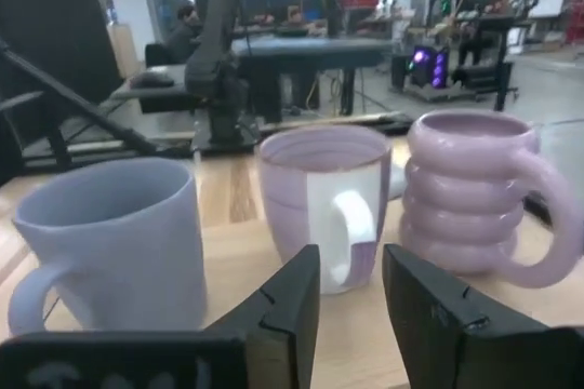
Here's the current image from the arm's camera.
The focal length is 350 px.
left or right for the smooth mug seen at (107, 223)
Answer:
Left.
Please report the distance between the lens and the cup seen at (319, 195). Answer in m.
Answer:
Approx. 0.194 m.
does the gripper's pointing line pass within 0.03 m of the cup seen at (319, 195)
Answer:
Yes.
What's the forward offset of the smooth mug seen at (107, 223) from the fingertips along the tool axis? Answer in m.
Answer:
Approx. 0.048 m.
